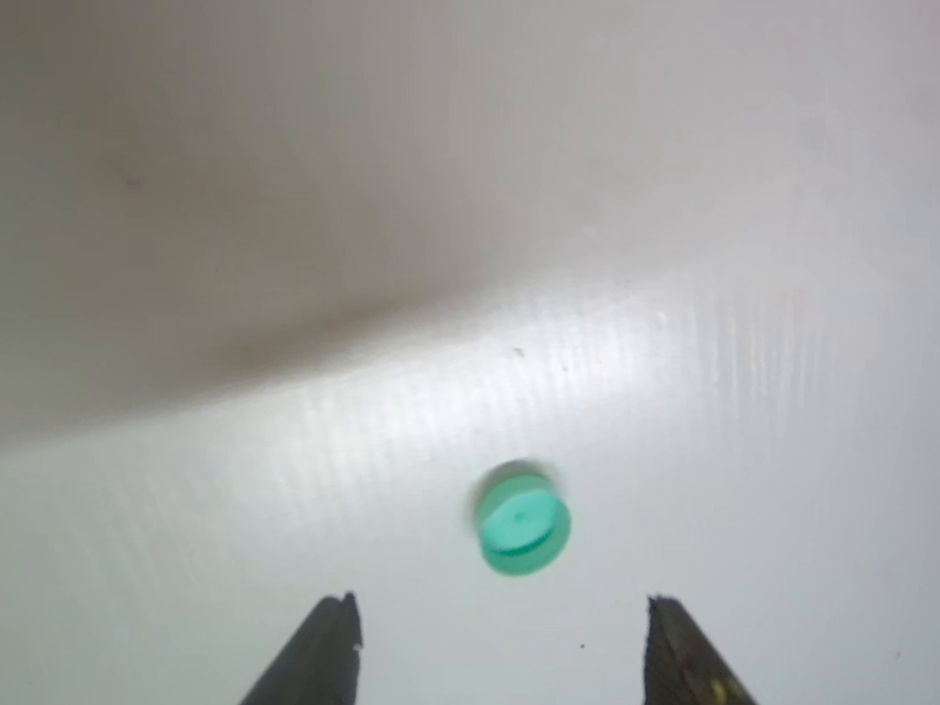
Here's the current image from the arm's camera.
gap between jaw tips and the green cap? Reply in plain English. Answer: About 6 centimetres from the green cap.
